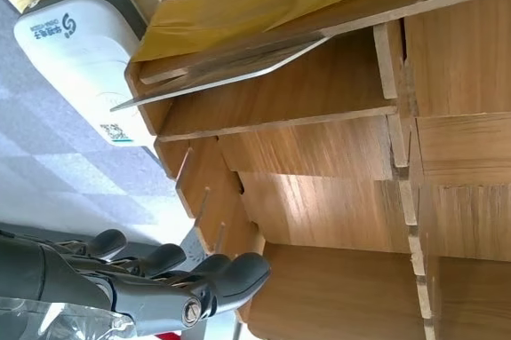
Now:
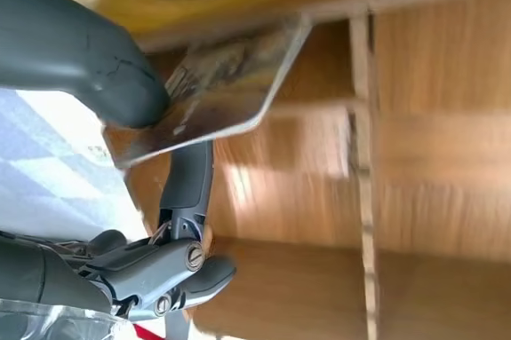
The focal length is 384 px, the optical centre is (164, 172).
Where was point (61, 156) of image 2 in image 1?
[84, 152]
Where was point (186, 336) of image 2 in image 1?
[202, 337]
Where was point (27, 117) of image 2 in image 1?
[52, 112]
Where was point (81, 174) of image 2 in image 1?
[103, 171]
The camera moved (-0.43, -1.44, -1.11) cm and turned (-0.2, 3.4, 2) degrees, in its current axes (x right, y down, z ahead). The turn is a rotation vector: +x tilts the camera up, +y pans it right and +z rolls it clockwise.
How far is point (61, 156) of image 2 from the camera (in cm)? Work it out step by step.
Match in image 1: (84, 152)
Lens distortion: small
Corrected for the turn = (84, 152) rotated by (0.2, -3.4, -2) degrees = (59, 154)
Parallax in x = 59 − 61 = -2 px, too small to triangulate
Depth ≈ 227.3 cm
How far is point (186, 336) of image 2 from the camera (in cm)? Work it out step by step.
Match in image 1: (202, 337)
Lens distortion: small
Corrected for the turn = (202, 337) rotated by (0.2, -3.4, -2) degrees = (185, 334)
Parallax in y = 334 − 336 = -2 px, too small to triangulate
Depth ≈ 123.0 cm
